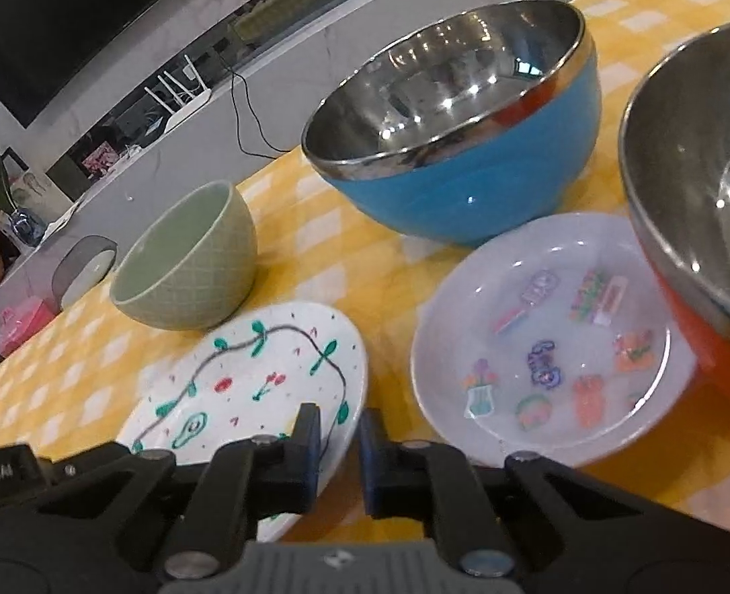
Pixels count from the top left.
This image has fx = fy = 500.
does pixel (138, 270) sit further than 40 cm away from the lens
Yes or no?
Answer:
No.
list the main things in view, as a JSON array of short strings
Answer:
["green bowl", "blue bowl with metal inside", "red-orange bowl with metal inside", "white plate with vine pattern", "pale plate with colourful pictures", "yellow and white checked tablecloth", "white router", "black cable", "dark screen", "pink object", "black gripper"]
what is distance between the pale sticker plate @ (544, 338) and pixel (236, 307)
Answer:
Roughly 18 cm in a straight line.
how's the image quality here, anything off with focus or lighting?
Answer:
It's well lit and usable, but a bit soft, with bright reflections on the shiny surfaces.
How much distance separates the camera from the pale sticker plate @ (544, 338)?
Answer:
Estimated at 16 cm.
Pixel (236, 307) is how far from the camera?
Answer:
About 28 cm.
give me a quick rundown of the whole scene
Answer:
A dark two-fingered gripper reaches over a table with a yellow and white checked cloth, holding plates and bowls. There's a white plate with a painted vine, a pale plate with colourful sticker-like pictures, a green bowl, and two metal-lined bowls, one blue and one red-orange. Behind the table are a white router with antennas, some cables and part of a dark screen.
